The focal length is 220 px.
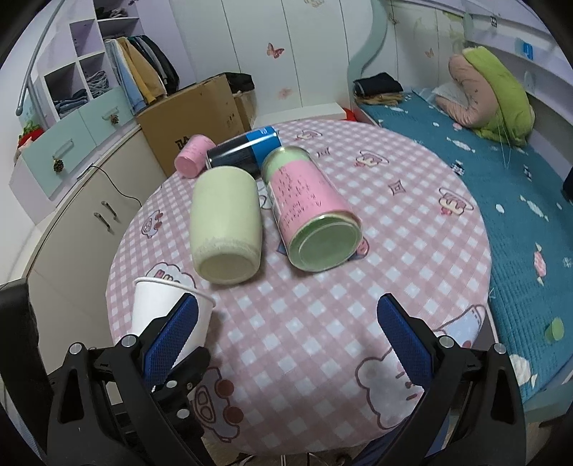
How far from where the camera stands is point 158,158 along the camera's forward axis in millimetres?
1039

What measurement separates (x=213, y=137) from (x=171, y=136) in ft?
0.76

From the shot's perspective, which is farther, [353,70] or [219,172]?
[353,70]

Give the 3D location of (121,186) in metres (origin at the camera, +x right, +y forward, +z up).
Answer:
(-0.757, 0.792, 0.212)

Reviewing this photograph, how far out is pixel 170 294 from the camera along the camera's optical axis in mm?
140

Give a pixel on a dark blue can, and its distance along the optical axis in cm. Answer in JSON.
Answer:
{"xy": [243, 150], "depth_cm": 30.0}

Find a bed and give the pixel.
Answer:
(501, 200)

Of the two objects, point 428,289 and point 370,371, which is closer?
point 370,371

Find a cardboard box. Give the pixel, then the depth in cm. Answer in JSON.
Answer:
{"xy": [193, 114], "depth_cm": 87.5}

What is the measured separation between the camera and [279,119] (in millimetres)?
1386

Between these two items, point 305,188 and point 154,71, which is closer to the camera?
point 305,188

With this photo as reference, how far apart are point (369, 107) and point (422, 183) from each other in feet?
4.13

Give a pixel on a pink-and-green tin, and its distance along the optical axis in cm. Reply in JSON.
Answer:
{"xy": [307, 210], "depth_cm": 16.9}

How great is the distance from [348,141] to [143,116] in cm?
105.6

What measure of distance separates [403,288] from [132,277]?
0.33 metres

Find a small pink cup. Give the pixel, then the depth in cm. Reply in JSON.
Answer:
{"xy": [191, 156], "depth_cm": 36.5}

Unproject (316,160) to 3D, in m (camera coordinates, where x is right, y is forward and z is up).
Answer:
(0.048, 0.341, 0.117)

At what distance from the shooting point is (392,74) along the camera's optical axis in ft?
4.06

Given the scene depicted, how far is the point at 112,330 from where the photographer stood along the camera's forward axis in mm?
199

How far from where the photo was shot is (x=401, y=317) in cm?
8.4

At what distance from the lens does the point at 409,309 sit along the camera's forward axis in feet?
0.52

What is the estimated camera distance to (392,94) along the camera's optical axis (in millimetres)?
1152

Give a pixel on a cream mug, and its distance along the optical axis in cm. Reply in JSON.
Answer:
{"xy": [226, 226], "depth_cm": 18.0}
